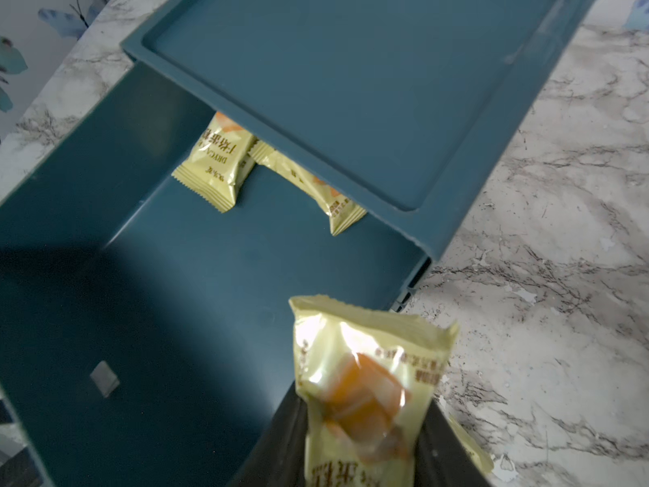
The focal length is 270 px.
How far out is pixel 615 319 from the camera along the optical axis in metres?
0.248

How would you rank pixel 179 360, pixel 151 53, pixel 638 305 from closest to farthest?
pixel 151 53, pixel 179 360, pixel 638 305

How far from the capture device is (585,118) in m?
0.316

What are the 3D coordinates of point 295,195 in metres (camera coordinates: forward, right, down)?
(0.178, -0.018, -0.029)

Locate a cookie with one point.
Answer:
(363, 370)

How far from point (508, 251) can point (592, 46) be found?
320mm

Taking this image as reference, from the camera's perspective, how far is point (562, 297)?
264 millimetres

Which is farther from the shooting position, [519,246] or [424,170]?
[519,246]

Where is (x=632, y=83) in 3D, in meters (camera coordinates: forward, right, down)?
(0.317, 0.404, -0.195)

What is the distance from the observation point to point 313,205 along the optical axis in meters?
0.173

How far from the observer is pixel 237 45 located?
135 millimetres

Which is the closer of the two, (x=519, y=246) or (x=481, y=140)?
(x=481, y=140)

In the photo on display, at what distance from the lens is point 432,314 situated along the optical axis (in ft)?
0.937

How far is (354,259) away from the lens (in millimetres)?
158

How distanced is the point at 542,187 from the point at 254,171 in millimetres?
328

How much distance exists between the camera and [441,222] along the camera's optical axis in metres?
0.089

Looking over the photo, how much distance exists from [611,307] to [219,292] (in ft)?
1.209

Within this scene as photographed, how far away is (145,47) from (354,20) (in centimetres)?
10.3
